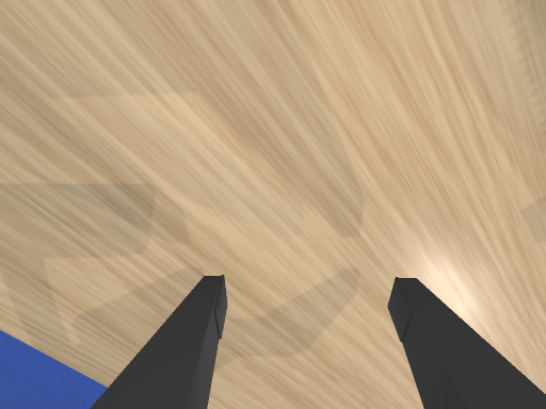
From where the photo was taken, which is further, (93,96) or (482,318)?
(482,318)

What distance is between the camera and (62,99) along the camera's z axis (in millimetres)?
89

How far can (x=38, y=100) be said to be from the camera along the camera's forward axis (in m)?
0.089

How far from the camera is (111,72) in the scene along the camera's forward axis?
8.5 centimetres

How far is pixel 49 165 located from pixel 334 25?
0.096 metres

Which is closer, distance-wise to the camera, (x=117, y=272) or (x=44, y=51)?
(x=44, y=51)

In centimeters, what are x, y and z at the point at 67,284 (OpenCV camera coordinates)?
(-8.4, 3.3, 12.5)

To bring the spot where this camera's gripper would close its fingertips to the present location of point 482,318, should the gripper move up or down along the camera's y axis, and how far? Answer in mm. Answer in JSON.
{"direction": "down", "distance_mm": 21}

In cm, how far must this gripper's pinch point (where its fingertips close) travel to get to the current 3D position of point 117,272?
7.5

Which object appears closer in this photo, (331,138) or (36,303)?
(331,138)

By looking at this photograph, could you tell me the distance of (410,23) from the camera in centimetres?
8.0

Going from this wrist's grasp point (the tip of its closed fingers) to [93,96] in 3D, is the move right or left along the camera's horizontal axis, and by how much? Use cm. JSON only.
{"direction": "left", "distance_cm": 6.4}

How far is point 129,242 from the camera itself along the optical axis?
114 millimetres

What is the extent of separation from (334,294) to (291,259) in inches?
1.05

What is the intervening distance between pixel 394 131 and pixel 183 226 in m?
0.077

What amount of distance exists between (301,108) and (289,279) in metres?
0.068

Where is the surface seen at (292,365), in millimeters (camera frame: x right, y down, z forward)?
(10, 81, 154)

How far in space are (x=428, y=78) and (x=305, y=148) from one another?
0.129ft

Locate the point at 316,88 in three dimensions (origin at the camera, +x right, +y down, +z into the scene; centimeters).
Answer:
(1.2, -3.3, 8.7)

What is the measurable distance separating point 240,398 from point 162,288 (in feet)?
0.290

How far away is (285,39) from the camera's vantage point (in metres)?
0.081

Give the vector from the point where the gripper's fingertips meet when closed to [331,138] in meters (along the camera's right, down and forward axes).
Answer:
(0.006, -0.050, -0.011)

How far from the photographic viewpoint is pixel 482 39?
0.081 m

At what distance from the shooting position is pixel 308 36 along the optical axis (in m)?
0.081

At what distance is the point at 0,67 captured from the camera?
0.084 m
